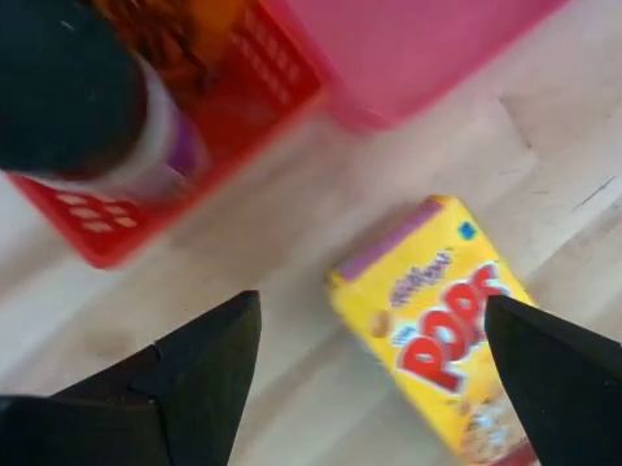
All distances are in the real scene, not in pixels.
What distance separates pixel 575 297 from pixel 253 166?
19.6 centimetres

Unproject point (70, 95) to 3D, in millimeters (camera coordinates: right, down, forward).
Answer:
(-54, -31, 98)

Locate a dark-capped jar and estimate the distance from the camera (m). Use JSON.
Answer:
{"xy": [42, 84], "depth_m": 0.098}

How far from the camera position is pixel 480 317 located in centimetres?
18.2

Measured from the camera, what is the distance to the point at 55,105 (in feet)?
0.322

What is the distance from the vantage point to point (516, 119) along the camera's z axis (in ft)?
0.747

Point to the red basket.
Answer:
[132, 214]

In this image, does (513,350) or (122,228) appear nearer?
(513,350)

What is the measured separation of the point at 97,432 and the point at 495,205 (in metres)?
0.223

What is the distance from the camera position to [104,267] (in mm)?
154

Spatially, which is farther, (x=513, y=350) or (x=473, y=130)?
(x=473, y=130)

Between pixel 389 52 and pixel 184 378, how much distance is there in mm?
204

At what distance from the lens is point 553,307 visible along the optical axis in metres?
0.231

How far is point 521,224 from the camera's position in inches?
9.00

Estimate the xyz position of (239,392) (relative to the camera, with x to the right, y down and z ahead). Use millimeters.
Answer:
(-15, 35, 92)

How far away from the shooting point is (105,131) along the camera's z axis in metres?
0.101

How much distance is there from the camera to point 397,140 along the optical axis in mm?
222

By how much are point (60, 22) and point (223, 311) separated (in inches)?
2.93

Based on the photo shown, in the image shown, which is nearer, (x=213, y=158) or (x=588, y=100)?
(x=213, y=158)
